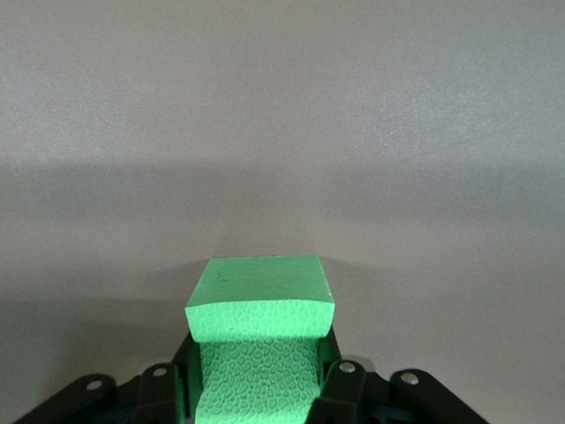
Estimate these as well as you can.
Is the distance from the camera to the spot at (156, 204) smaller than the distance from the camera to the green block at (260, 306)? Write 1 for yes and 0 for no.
0
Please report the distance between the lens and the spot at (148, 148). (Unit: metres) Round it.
roughly 0.18 m
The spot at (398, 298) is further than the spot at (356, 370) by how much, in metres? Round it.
roughly 0.08 m
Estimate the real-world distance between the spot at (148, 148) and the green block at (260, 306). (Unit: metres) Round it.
roughly 0.11 m
